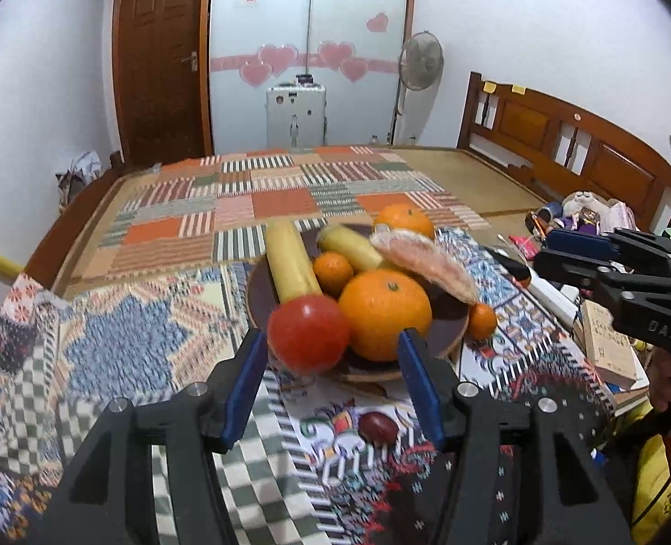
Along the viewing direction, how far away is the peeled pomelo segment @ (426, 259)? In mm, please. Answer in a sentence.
The range from the camera to the peeled pomelo segment @ (426, 259) is 222 millimetres.

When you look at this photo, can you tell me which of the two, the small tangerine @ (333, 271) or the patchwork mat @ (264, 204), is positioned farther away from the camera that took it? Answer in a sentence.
In terms of distance to the camera, between the small tangerine @ (333, 271) and the patchwork mat @ (264, 204) the larger belongs to the patchwork mat.

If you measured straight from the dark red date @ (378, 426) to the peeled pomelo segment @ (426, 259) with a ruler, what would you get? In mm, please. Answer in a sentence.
The real-world distance between the dark red date @ (378, 426) and the peeled pomelo segment @ (426, 259) is approximately 132 millimetres.

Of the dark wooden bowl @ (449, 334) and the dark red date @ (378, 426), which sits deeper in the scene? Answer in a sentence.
Comparing the dark red date @ (378, 426) and the dark wooden bowl @ (449, 334), the more distant object is the dark wooden bowl.

